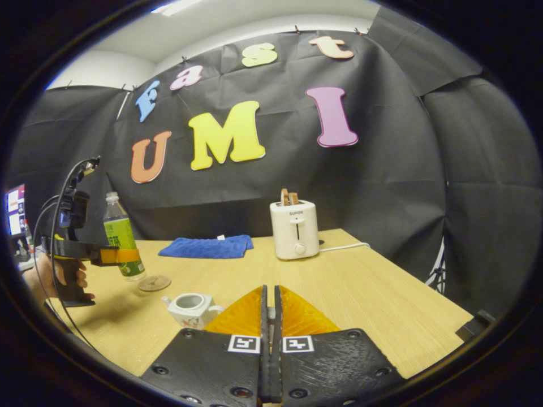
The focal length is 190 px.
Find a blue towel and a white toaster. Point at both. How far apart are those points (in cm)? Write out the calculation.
Blue towel: at (230, 247), depth ≈ 64.9 cm
White toaster: at (293, 216), depth ≈ 49.0 cm
Offset in the image plane ≈ 23.6 cm
Depth offset = 64.9 - 49.0 = 15.9 cm
Total distance = sqrt(offset in the image plane^2 + depth offset^2) = sqrt(23.6^2 + 15.9^2) = 28.5 cm
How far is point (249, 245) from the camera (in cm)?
68.7
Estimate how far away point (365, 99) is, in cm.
55.3
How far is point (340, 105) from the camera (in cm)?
58.2
